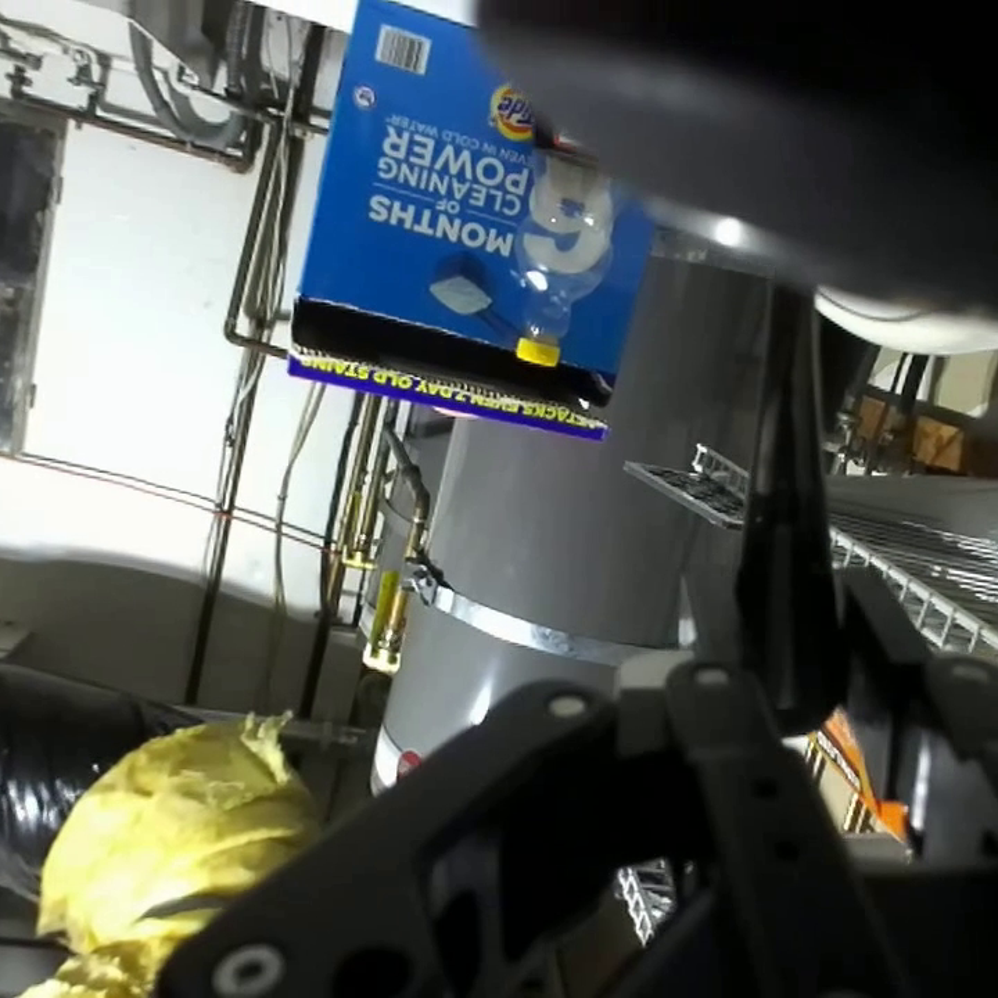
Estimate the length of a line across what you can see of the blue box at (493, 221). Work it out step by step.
Physical span ≈ 29.0 cm
Opposite edges: (320, 183), (647, 255)
Span in pixels = √((647 - 320)² + (255 - 183)²) = 335 px
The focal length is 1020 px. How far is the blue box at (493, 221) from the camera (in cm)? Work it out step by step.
Distance = focal length · physical span / span in pixels = 1020 · 29.0 / 335 = 88.3 cm
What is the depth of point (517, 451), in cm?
139.4
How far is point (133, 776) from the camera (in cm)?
178.5
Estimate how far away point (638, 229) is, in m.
0.915
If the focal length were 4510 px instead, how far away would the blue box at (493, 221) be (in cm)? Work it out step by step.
Distance = focal length · physical span / span in pixels = 4510 · 29.0 / 335 = 390.4 cm
